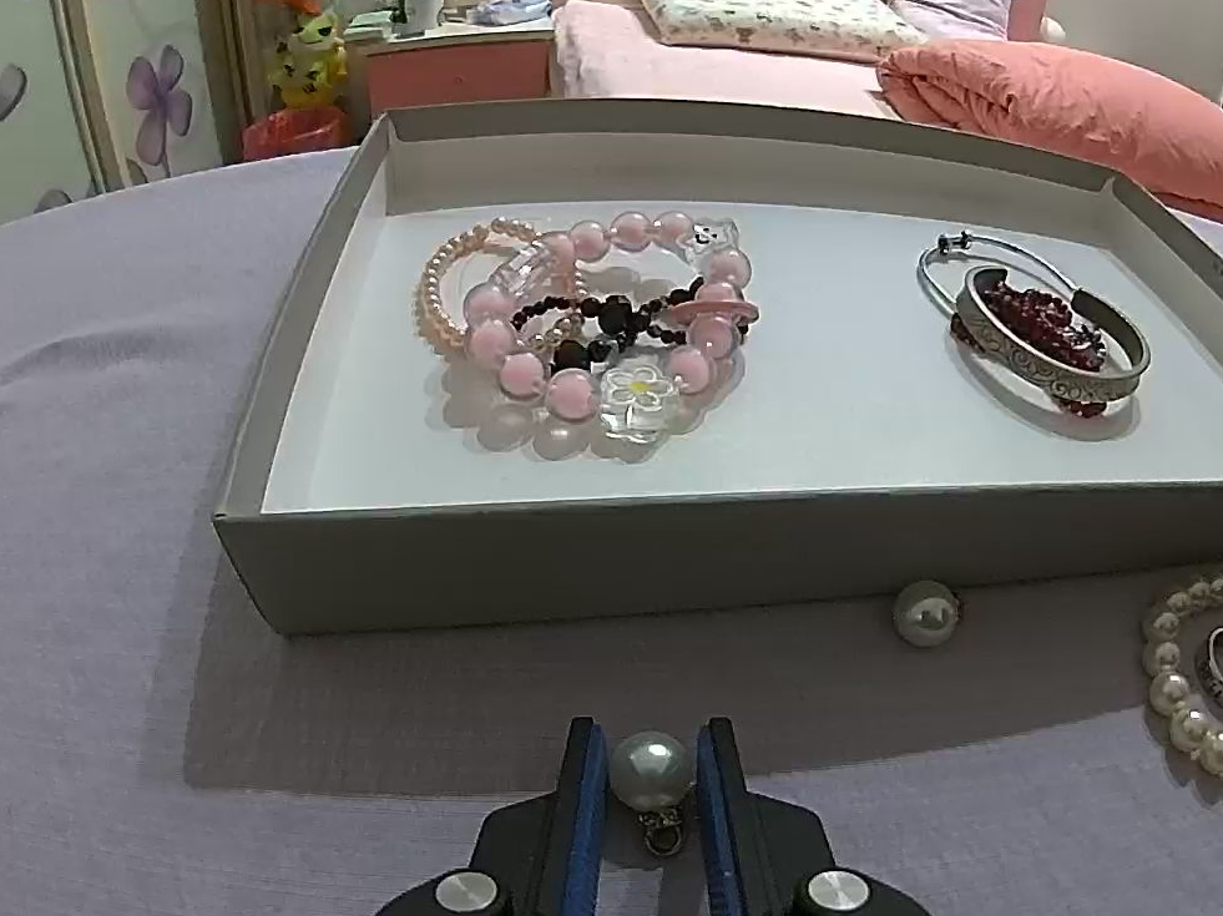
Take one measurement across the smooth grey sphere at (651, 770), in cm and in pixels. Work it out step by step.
True span ~ 1.3 cm
Edges: (651, 730), (651, 811)
Span in the image = 811 - 730 = 81 px
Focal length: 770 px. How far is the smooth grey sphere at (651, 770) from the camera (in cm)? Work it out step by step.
Distance from the camera = focal length * true span / span in the image = 770 * 1.3 / 81 = 12.4 cm
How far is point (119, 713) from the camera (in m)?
0.12
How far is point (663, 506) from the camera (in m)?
0.12
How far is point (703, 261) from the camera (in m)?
0.20
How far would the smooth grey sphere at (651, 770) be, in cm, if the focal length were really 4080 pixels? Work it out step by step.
Distance from the camera = focal length * true span / span in the image = 4080 * 1.3 / 81 = 65.5 cm
